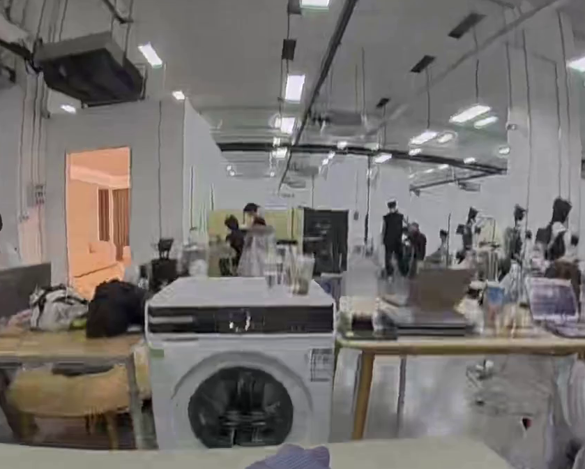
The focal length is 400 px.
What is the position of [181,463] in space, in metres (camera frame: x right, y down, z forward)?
(-0.249, 0.490, 0.744)

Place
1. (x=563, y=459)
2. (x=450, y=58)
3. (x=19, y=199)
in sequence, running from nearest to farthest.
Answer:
1. (x=563, y=459)
2. (x=19, y=199)
3. (x=450, y=58)

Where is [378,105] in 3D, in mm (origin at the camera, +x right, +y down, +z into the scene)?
(1732, -2738, 7995)

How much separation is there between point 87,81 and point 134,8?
177.8 centimetres

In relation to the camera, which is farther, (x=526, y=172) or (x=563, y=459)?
(x=526, y=172)

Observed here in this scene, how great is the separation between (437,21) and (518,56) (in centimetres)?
161.4

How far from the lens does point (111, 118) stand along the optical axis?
18.705ft

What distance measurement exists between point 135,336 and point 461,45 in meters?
7.967

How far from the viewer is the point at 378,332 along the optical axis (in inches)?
47.68

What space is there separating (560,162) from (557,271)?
4.798 metres

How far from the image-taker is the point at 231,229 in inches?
230.03

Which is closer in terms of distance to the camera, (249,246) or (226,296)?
(226,296)

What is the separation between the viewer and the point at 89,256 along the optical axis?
5.783 metres

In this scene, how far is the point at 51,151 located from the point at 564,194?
7.853m

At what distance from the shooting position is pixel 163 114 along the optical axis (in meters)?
5.842

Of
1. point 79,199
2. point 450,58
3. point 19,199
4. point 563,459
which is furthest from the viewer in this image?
point 450,58

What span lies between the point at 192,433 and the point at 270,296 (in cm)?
52.2

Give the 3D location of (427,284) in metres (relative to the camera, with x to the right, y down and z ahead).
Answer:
(0.551, 0.187, 1.561)

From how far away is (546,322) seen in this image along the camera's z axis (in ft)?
4.622

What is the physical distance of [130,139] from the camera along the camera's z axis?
5.745 m

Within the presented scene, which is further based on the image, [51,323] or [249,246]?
[249,246]

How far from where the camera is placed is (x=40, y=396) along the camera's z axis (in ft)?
4.294

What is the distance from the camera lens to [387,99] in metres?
7.996
